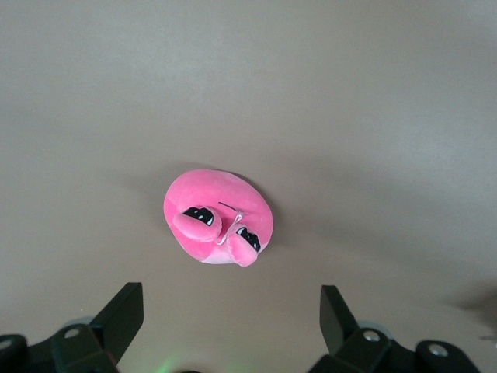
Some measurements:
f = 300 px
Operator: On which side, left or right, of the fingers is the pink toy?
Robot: left
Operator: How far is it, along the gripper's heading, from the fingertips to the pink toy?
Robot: 25.1 centimeters
